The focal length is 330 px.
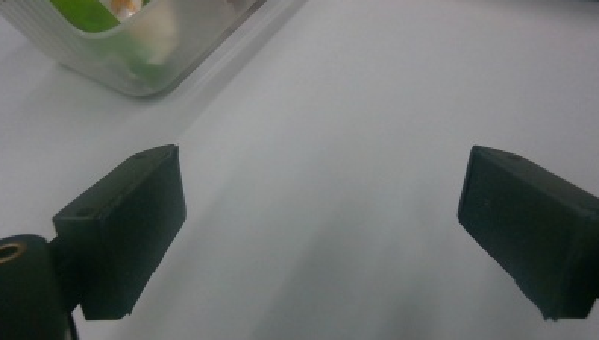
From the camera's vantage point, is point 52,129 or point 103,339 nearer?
point 103,339

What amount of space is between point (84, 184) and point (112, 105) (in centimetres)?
6.0

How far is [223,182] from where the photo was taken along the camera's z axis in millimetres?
164

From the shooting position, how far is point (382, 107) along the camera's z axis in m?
0.175

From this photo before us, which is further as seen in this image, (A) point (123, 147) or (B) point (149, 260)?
(A) point (123, 147)

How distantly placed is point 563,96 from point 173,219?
0.607ft

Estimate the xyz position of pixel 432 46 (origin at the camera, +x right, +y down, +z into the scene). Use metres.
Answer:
(0.079, -0.073, 0.195)

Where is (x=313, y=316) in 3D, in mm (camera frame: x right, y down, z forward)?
(5, 55, 122)

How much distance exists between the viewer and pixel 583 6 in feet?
0.634

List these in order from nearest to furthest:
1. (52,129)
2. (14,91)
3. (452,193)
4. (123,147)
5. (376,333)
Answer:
(376,333) → (452,193) → (123,147) → (52,129) → (14,91)

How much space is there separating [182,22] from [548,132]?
19.9 centimetres

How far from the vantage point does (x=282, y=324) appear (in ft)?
0.402

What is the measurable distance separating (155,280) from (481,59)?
0.200 metres

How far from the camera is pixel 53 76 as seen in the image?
24.5 cm

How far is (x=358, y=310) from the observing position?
0.397 ft

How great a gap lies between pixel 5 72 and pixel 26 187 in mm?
141

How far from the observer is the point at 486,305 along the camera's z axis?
0.115 metres

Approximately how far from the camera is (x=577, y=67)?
0.554 ft

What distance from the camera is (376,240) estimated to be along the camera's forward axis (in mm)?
135

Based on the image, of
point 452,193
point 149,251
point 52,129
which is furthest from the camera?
point 52,129

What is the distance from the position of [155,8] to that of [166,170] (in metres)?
0.127

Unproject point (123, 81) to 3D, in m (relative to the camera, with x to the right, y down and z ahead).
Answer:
(-0.103, -0.052, 0.192)

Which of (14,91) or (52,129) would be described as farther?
(14,91)
